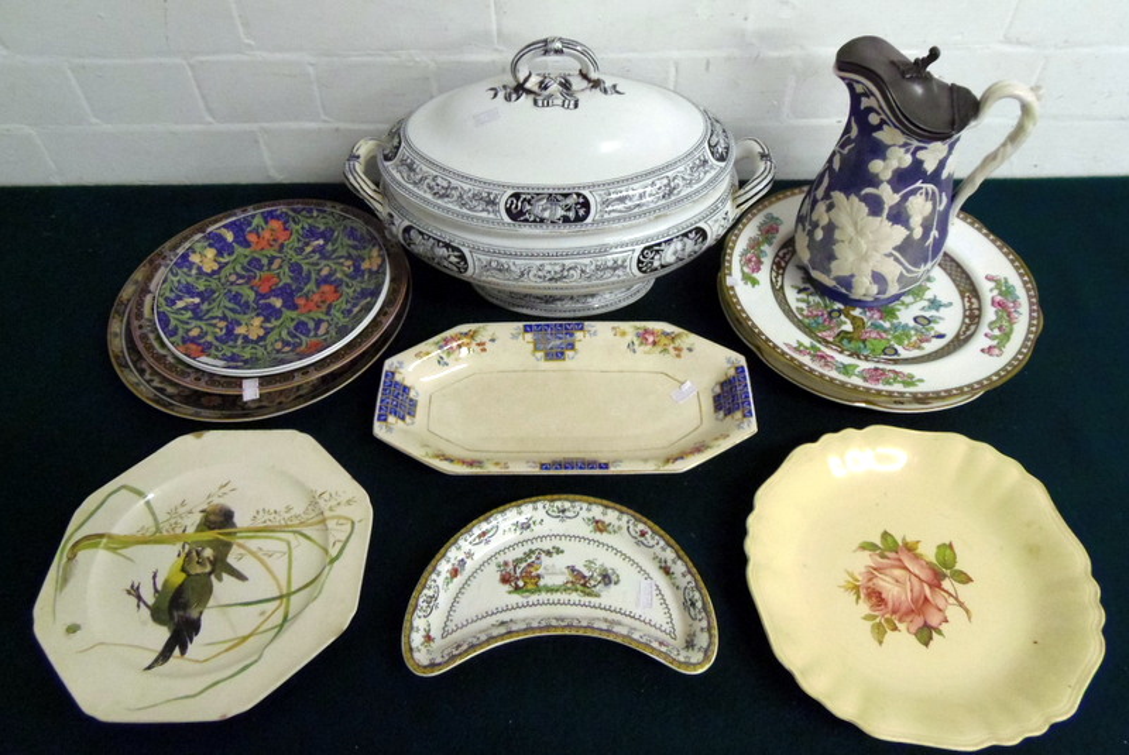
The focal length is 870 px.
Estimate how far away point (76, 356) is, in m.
0.772
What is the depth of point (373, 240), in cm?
81.7
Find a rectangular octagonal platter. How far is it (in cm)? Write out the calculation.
Location: (565, 398)
Edge pixels: (378, 401), (751, 395)
Apparent size = √((751 - 378)² + (401 - 395)²) = 373 px
Physical size ≈ 30.7 cm
Distance from the camera = focal length · physical size / apparent size = 870 · 30.7 / 373 = 71.6 cm
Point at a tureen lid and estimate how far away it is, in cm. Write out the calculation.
Location: (556, 143)
Edge pixels: (387, 146), (731, 140)
Apparent size = √((731 - 387)² + (146 - 140)²) = 344 px
Physical size ≈ 26.4 cm
Distance from the camera = focal length · physical size / apparent size = 870 · 26.4 / 344 = 66.8 cm
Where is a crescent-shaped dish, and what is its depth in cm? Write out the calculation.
Location: (559, 586)
Edge pixels: (415, 589), (703, 586)
Apparent size = √((703 - 415)² + (589 - 586)²) = 288 px
Physical size ≈ 20.5 cm
Distance from the camera = focal length · physical size / apparent size = 870 · 20.5 / 288 = 61.9 cm
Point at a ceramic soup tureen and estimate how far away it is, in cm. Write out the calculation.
Location: (558, 182)
Edge pixels: (346, 178), (769, 182)
Apparent size = √((769 - 346)² + (182 - 178)²) = 423 px
Physical size ≈ 32.7 cm
Distance from the camera = focal length · physical size / apparent size = 870 · 32.7 / 423 = 67.3 cm
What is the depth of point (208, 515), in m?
0.657
